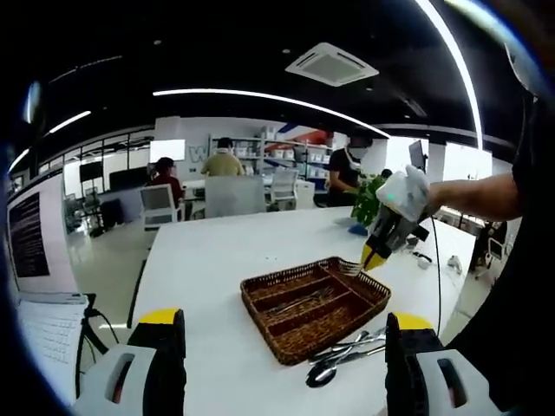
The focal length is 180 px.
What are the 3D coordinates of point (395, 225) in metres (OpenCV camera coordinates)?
(0.186, 0.001, 0.278)

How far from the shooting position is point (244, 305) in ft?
1.451

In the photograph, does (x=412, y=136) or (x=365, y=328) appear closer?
(x=365, y=328)

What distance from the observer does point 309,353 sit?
0.294m

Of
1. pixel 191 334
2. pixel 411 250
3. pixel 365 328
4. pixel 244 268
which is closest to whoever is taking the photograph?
pixel 191 334

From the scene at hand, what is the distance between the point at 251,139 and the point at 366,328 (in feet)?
15.483

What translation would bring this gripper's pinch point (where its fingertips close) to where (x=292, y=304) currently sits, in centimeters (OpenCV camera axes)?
(1.4, 15.8, 32.3)

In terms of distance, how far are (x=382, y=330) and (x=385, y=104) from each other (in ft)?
14.055

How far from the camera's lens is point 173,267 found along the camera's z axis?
0.553 m

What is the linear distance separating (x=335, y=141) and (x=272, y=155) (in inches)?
85.90

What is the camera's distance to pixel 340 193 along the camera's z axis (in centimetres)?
164.8

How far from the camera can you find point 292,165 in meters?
4.783

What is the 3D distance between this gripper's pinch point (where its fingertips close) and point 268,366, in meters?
0.278

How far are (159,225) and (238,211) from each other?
1.217 meters

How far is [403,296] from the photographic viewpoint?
471 mm

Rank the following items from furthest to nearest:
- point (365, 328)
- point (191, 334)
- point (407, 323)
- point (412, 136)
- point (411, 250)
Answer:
point (412, 136), point (411, 250), point (365, 328), point (191, 334), point (407, 323)

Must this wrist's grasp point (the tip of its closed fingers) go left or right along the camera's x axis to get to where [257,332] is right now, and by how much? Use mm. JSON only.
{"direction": "left", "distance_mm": 66}

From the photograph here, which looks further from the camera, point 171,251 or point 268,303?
point 171,251

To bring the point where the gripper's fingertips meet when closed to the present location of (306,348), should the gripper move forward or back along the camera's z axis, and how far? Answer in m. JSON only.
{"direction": "forward", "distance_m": 0.159}

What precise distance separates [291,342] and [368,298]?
10.42 inches

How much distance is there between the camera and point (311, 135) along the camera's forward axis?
496.7 cm

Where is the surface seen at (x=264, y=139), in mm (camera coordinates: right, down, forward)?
(-601, -2224, 4358)

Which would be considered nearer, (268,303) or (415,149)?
(268,303)

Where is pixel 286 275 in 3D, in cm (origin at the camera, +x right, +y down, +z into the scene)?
(-0.5, 15.1, 53.8)

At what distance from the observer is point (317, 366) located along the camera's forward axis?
0.930 ft

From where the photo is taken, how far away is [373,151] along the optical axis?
16.987 ft

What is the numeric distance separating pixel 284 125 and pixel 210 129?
2034 millimetres
